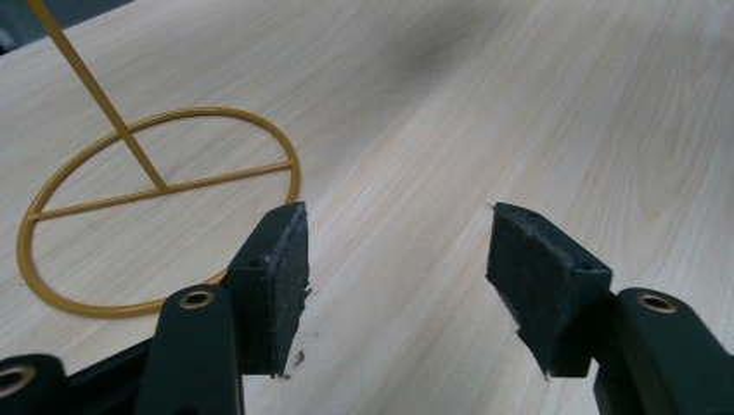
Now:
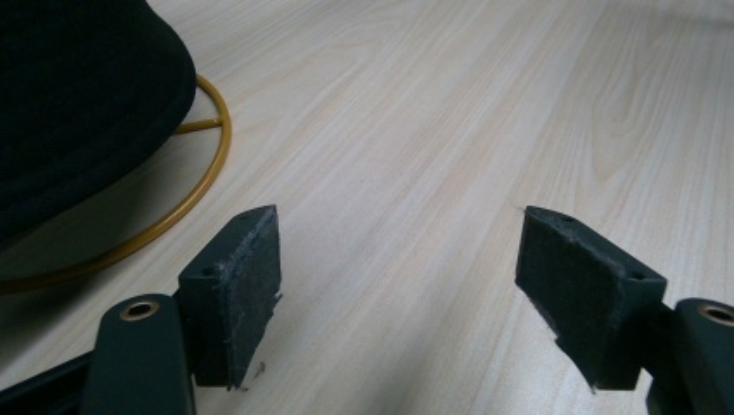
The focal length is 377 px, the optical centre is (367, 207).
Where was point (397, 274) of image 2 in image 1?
[456, 307]
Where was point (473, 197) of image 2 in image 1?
hidden
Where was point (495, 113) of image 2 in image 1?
[542, 153]
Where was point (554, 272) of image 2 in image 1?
on the gripper
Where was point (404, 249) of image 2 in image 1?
[461, 285]
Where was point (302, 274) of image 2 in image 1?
[369, 306]
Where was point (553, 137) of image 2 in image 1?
[599, 176]
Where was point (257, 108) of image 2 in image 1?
[320, 151]
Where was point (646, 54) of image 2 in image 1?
[691, 91]
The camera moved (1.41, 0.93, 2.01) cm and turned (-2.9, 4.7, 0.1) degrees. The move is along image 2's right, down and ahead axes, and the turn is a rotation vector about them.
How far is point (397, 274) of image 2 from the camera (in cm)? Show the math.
Same point in image 1: (456, 307)
Lens distortion: small
Without the rotation = (456, 307) rotated by (2.9, -4.7, -0.1) degrees = (423, 285)
Parallax in x = 423 - 397 = 26 px
Pixels from centre = 423 - 367 = 56 px
Depth = (focal length · move right - pixels from centre · move ahead) / parallax = (377 · 1.41 - 56 · 2.01) / 26 = (531.57 - 112.56) / 26 = 419.01 / 26 = 16.1 cm
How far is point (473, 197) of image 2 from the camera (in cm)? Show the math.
Same point in image 1: hidden, so can't triangulate
Estimated depth ≈ 18.5 cm
